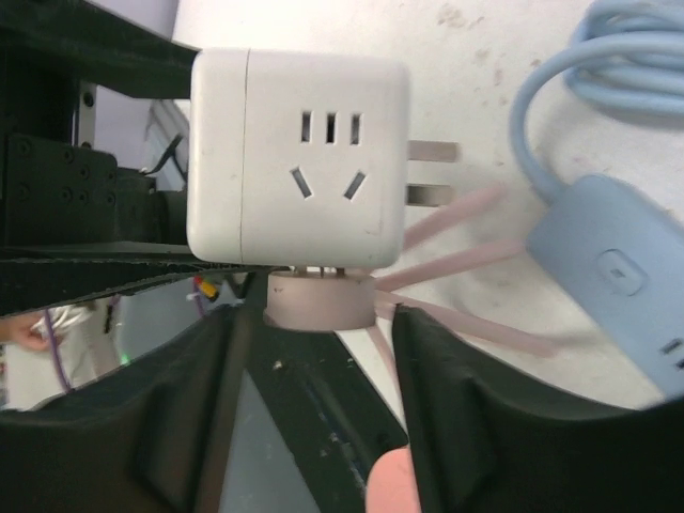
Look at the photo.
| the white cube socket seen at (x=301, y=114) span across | 5 cm. |
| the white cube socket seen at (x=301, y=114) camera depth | 12 cm. |
